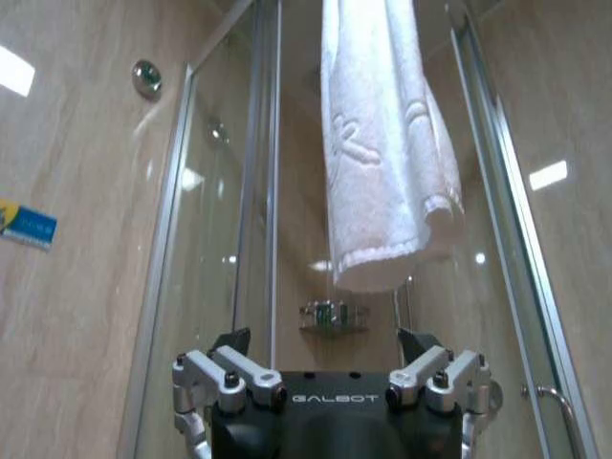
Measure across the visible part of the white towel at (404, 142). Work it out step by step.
Actual span ≈ 20.1 cm
Opposite edges: (325, 147), (450, 140)
Span in pixels = √((450 − 325)² + (147 − 140)²) = 125 px
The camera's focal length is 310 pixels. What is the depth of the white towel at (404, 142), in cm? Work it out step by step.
Distance = focal length × actual span ÷ span in pixels = 310 × 20.1 ÷ 125 = 49.8 cm
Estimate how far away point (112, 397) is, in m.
0.75
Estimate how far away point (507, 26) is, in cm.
124.9
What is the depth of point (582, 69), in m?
1.03
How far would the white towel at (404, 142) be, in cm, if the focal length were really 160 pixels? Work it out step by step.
Distance = focal length × actual span ÷ span in pixels = 160 × 20.1 ÷ 125 = 25.7 cm
